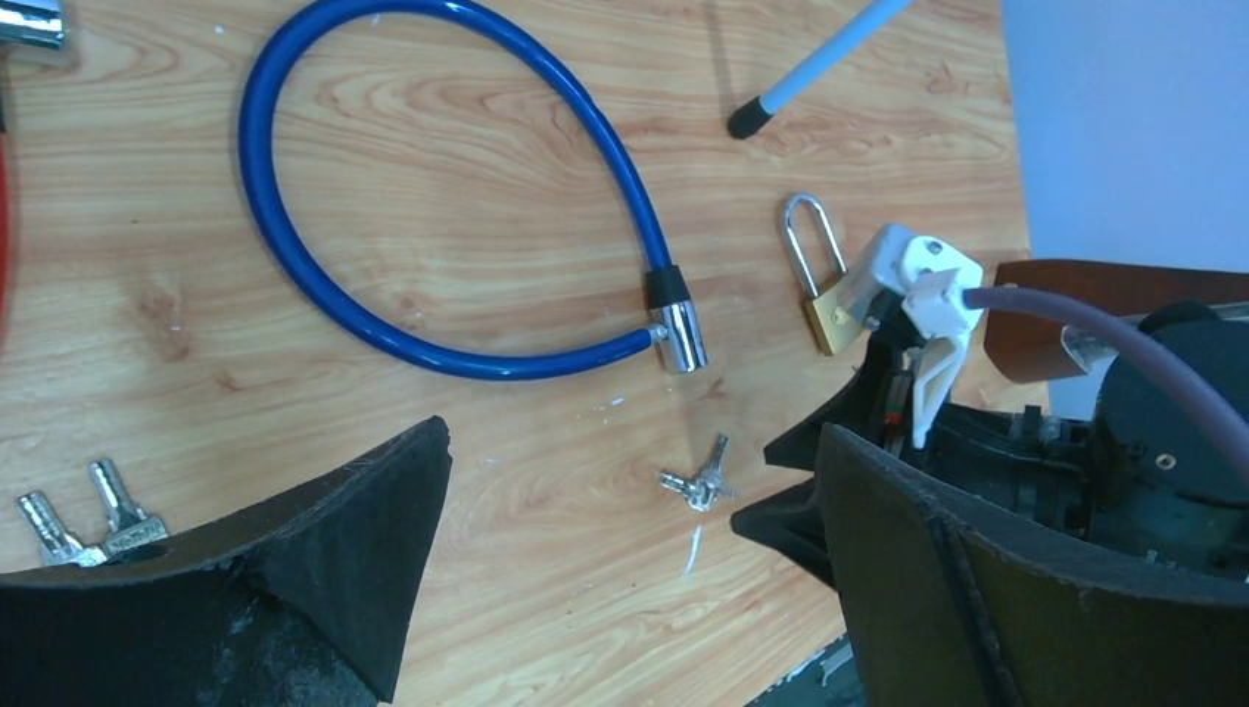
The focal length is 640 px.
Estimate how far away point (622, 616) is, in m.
0.352
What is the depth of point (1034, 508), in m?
0.246
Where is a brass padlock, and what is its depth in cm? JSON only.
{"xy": [821, 320], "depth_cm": 44.9}
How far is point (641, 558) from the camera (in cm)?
36.2
